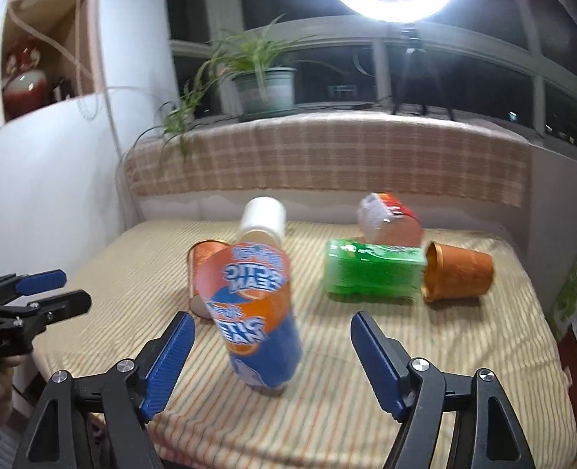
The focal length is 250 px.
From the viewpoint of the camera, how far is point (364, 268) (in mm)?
263

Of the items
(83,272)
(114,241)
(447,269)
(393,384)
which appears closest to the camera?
(393,384)

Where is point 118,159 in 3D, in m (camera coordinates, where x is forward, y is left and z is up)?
(0.547, 0.458, 0.211)

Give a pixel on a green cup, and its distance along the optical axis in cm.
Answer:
(374, 272), 26.1 cm

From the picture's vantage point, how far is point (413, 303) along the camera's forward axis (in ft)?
0.883

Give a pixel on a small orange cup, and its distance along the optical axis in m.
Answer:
(460, 276), 0.225 m

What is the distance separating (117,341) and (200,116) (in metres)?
1.089

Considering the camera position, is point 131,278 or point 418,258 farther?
point 131,278

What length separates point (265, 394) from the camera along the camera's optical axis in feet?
0.637

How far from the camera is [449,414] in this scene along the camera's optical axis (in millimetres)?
141

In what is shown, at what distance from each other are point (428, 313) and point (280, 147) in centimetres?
35.5

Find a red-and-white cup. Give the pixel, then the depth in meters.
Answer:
(388, 217), 0.301 meters

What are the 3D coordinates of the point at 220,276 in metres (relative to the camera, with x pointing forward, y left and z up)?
(0.173, 0.049, -0.030)

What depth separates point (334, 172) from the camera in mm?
430

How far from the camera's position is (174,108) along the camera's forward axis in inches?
27.14

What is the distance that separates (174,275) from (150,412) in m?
0.347

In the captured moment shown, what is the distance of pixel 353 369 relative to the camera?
209mm

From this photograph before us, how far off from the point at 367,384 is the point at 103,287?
0.438 metres

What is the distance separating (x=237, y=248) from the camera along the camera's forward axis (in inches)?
7.36

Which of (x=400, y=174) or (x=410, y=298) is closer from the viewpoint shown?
(x=410, y=298)
